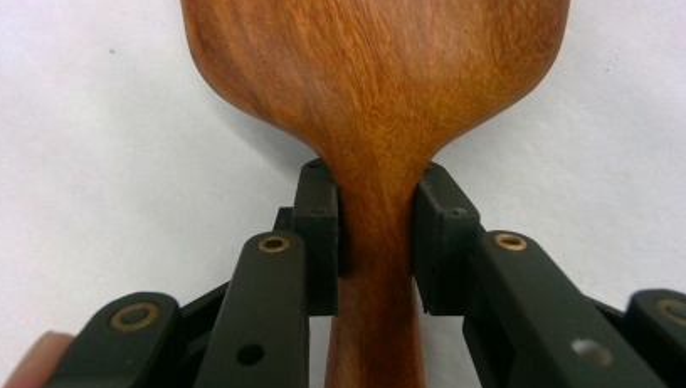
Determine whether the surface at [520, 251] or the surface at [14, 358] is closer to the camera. surface at [520, 251]
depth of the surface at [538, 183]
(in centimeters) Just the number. 11.0
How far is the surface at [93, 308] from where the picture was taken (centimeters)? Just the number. 11.5
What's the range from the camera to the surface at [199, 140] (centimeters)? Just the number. 11.2
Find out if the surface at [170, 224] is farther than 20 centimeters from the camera No
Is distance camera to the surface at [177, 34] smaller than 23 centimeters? Yes
